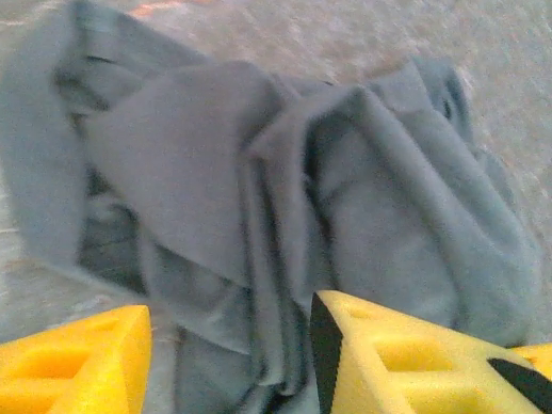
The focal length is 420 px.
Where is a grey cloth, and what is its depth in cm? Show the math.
Location: (228, 190)
Edge pixels: (7, 185), (538, 275)
Apparent size = sqrt((538 - 7)^2 + (275 - 185)^2) = 539 px
Real size: about 24.6 cm
Depth = focal length * real size / apparent size = 420 * 24.6 / 539 = 19.2 cm
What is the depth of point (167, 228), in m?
0.202
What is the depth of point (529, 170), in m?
0.384
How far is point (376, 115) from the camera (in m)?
0.166
